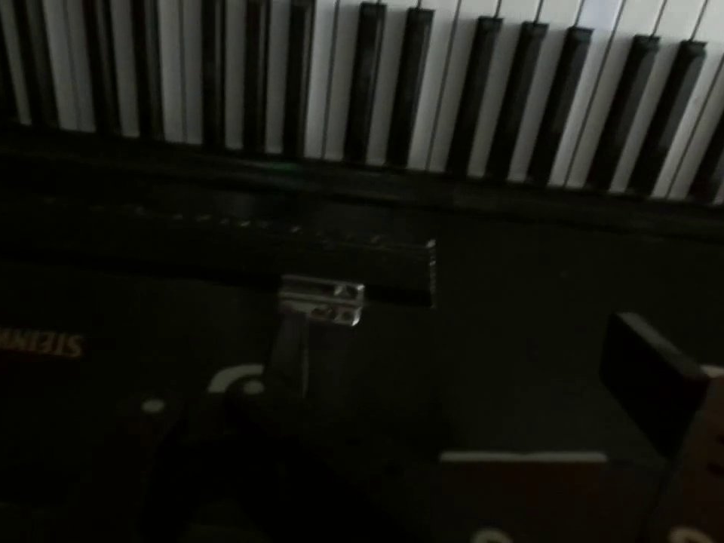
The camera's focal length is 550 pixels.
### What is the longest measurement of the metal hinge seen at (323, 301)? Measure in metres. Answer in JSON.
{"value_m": 0.047}

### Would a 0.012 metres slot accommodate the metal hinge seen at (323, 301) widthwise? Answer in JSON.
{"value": false}

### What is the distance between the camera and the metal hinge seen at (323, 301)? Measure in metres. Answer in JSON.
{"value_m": 0.292}

